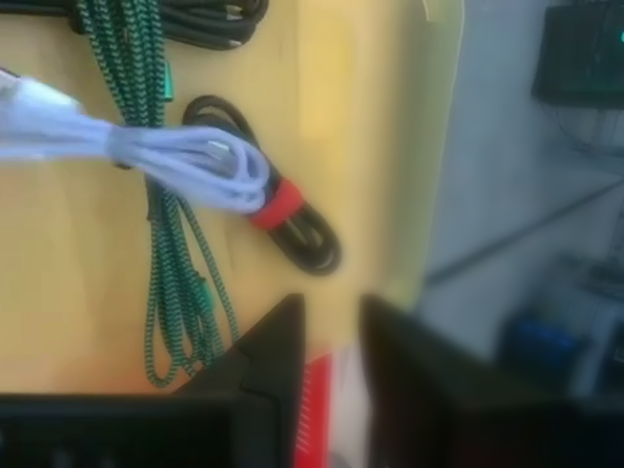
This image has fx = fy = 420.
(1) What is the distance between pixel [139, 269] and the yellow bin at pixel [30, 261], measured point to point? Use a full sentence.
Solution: The estimated distance from the yellow bin at pixel [30, 261] to pixel [139, 269] is 49 millimetres.
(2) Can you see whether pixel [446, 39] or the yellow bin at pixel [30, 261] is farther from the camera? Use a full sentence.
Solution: As for pixel [446, 39] and the yellow bin at pixel [30, 261], the farther away is pixel [446, 39].
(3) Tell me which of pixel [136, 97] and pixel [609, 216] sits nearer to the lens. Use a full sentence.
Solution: The nearer to the camera, of pixel [136, 97] and pixel [609, 216], is pixel [136, 97].
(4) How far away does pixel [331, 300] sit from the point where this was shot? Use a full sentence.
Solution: The estimated depth of pixel [331, 300] from the camera is 250 millimetres.
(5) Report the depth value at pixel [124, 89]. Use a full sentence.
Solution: The distance from the camera to pixel [124, 89] is 146 millimetres.
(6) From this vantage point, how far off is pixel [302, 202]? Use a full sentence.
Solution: From the lens, pixel [302, 202] is about 232 millimetres away.
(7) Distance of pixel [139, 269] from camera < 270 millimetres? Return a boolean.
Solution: true
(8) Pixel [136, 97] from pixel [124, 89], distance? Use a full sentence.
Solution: Between pixel [136, 97] and pixel [124, 89], the distance is 5 millimetres.
